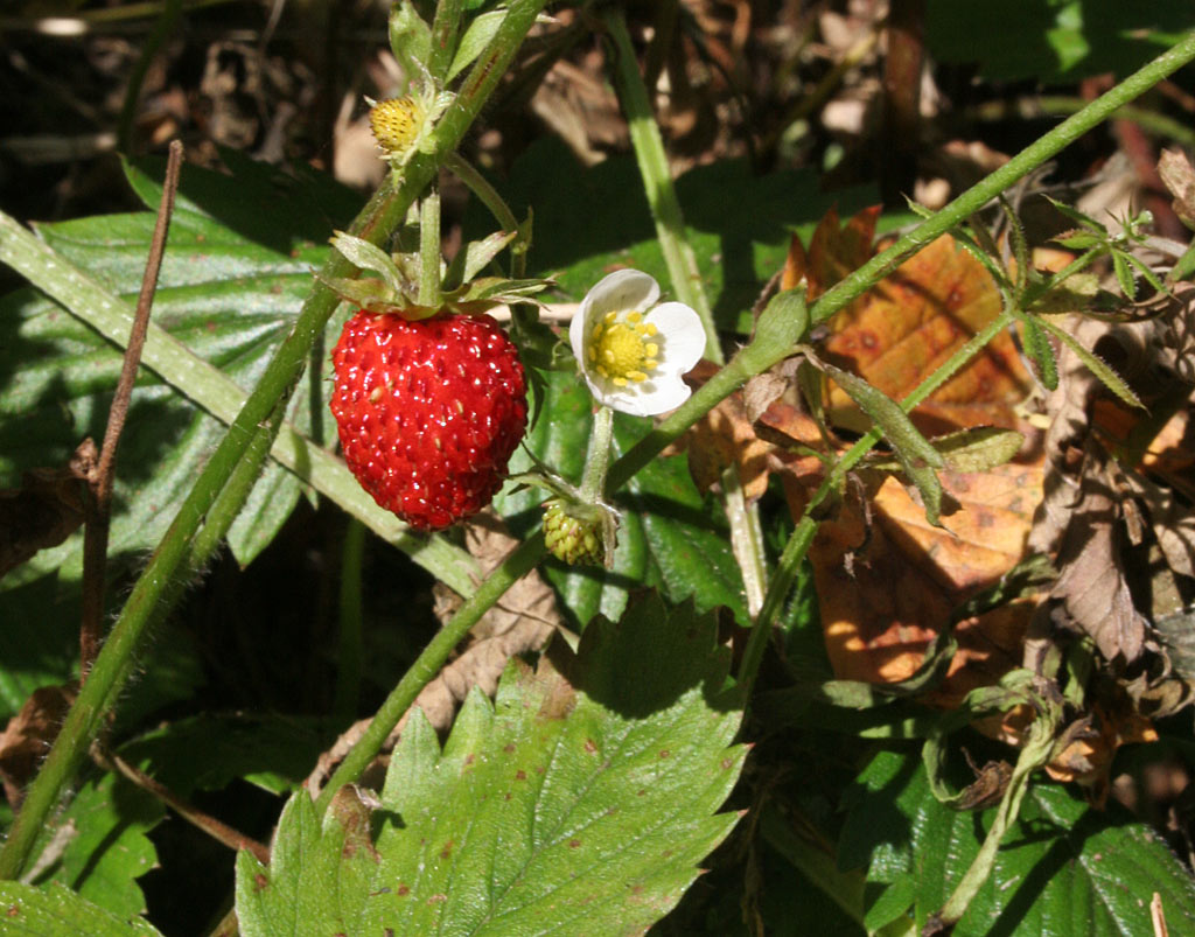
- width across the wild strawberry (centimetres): 1.4
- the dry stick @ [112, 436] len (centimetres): 4.4
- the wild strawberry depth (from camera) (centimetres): 12.0
